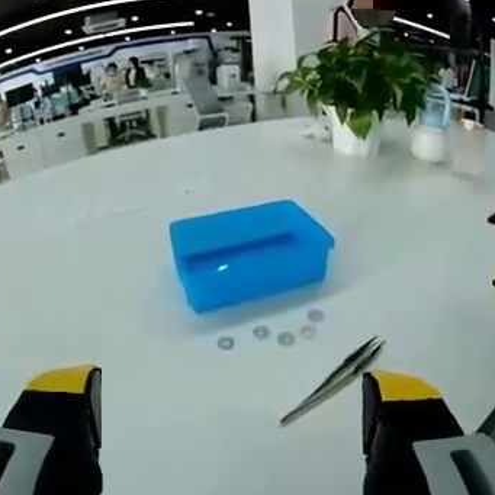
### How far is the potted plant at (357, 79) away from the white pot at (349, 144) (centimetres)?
Roughly 21.5 cm

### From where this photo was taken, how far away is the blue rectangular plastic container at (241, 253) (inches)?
Roughly 15.8 in

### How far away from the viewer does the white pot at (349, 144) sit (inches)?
Roughly 29.9 in

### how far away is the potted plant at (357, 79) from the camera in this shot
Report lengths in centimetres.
Roughly 57.6 cm

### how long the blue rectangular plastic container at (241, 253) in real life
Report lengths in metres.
Roughly 0.189 m

